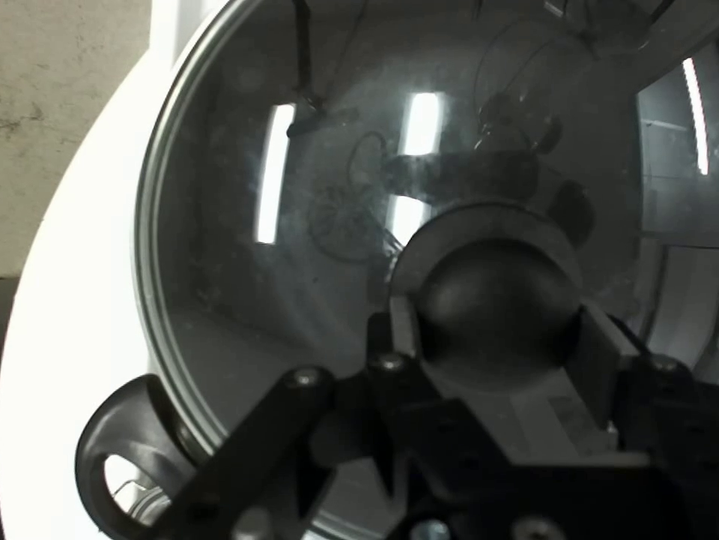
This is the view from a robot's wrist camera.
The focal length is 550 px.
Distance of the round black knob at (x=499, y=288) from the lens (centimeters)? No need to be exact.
Around 15 cm.
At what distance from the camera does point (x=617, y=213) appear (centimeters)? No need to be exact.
Its depth is about 20 cm.
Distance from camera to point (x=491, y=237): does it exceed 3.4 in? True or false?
True
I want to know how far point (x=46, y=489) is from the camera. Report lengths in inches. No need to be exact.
It's 17 in away.
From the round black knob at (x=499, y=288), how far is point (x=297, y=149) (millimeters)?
About 100 mm, straight-line.
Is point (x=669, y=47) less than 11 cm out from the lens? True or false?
False
